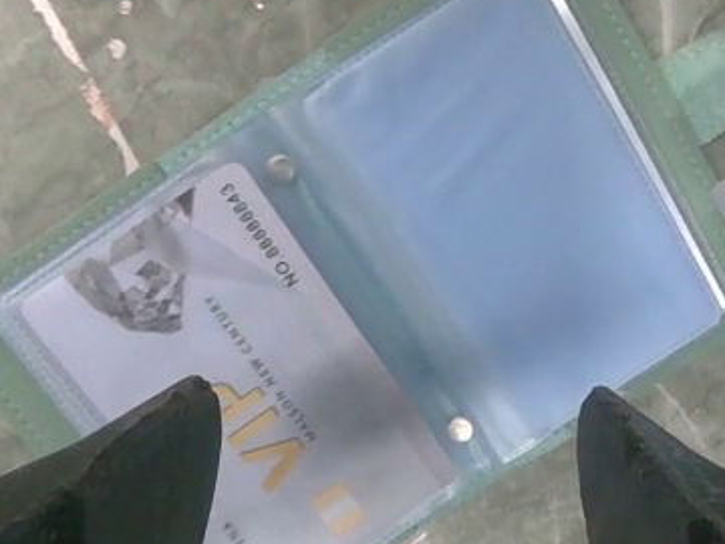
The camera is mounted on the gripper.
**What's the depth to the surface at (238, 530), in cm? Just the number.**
19.2

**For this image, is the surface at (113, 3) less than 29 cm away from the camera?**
yes

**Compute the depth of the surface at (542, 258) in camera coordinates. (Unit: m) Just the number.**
0.188

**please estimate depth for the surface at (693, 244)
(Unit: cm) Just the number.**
19.0

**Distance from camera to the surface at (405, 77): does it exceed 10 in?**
no

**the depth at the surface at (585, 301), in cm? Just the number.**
19.0

